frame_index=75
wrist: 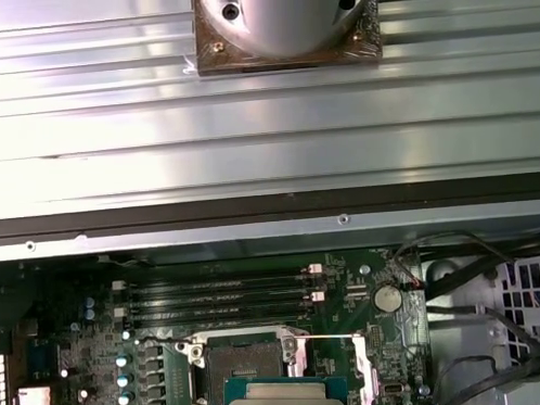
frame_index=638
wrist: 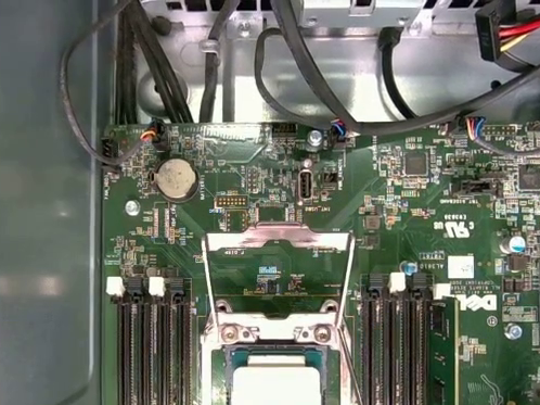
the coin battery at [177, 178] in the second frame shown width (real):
24 mm.
